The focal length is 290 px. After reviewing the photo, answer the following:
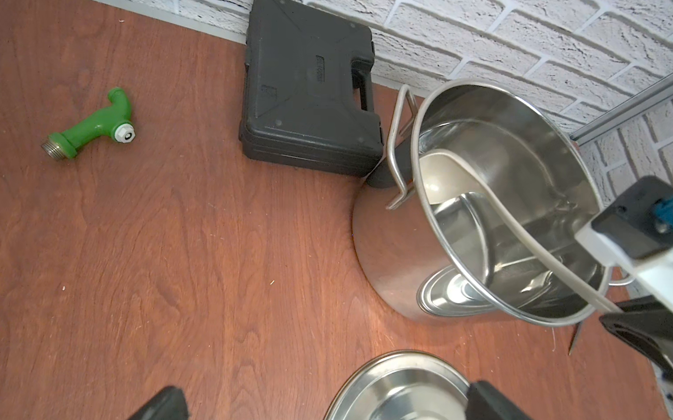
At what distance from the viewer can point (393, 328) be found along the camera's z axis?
0.39 m

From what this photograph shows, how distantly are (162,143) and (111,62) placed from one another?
0.406 ft

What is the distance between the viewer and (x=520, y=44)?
1.763ft

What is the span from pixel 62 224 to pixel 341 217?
0.32m

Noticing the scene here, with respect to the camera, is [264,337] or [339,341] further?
[339,341]

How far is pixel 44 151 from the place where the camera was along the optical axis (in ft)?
1.04

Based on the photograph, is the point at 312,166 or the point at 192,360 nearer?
the point at 192,360

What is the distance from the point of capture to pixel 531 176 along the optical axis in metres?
0.41

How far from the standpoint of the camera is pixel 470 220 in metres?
0.48

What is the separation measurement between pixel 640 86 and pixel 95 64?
957 millimetres

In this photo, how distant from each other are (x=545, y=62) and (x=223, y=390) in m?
0.72

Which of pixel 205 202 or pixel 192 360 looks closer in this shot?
pixel 192 360

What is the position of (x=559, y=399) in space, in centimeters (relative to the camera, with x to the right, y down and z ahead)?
(34.1, 27.2, 44.6)

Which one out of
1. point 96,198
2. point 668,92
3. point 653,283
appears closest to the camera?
point 653,283

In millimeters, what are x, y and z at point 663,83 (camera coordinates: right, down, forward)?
(643, -231, 614)

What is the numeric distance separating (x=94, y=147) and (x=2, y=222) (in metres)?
0.11

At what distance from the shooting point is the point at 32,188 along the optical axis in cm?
30.0

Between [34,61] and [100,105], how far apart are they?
3.30 inches

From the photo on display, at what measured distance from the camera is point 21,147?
0.31 m

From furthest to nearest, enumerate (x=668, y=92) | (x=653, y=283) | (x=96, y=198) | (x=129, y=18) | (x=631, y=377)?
(x=668, y=92), (x=631, y=377), (x=129, y=18), (x=96, y=198), (x=653, y=283)

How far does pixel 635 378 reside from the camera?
0.52 meters

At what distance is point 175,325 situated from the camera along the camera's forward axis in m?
0.30

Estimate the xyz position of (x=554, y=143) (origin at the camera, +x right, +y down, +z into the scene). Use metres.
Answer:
(0.268, -0.076, 0.377)
